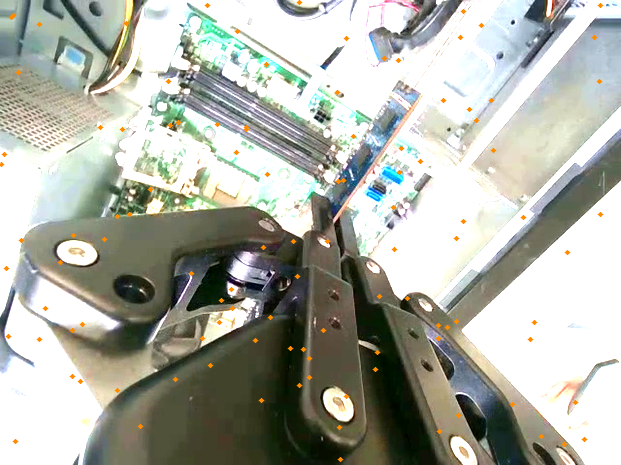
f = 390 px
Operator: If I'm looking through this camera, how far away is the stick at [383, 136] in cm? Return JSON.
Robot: {"value_cm": 14.0}
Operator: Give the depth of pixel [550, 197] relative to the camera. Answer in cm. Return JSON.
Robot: {"value_cm": 20.5}
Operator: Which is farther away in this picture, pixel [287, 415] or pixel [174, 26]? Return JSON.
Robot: {"value": "pixel [174, 26]"}
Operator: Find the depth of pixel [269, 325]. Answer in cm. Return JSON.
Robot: {"value_cm": 8.3}
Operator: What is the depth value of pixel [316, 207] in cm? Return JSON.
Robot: {"value_cm": 14.8}
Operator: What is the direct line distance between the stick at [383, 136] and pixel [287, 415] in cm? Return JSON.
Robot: {"value_cm": 10.6}
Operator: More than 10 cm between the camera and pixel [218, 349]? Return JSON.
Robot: {"value": false}
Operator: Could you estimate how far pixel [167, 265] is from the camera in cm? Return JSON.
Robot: {"value_cm": 7.9}
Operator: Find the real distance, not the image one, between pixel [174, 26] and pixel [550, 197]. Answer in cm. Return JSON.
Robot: {"value_cm": 29.4}
